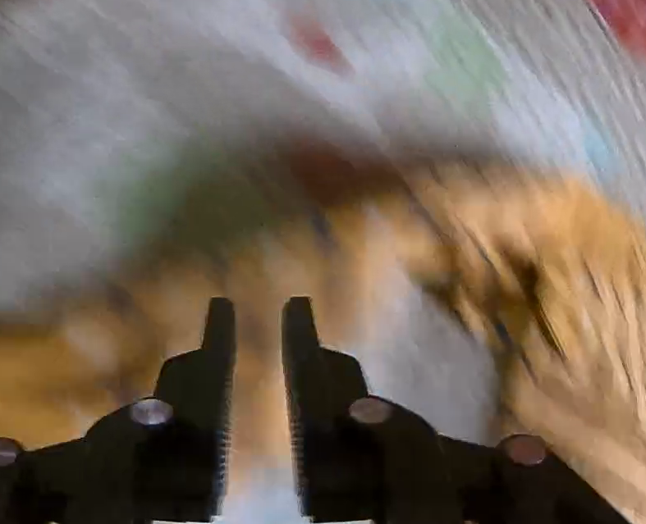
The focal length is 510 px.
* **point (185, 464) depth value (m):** 0.079
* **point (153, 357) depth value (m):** 0.199
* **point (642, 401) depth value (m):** 0.331
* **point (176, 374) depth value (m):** 0.098
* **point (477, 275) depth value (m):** 0.299
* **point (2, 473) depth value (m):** 0.064
